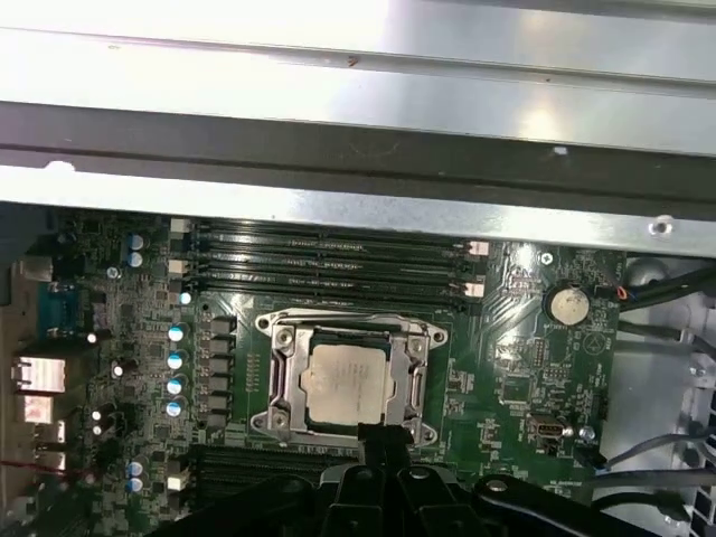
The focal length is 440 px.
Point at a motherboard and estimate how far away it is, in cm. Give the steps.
Pixel: (235, 346)
Endpoints: (23, 367), (608, 408)
Size in the image = √((608 - 23)² + (408 - 367)²) = 586 px
Physical size ≈ 30.4 cm
Distance = focal length × physical size / size in the image = 440 × 30.4 / 586 = 22.8 cm
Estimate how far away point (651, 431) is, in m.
0.26
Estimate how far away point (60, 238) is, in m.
0.23
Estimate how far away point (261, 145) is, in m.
0.08
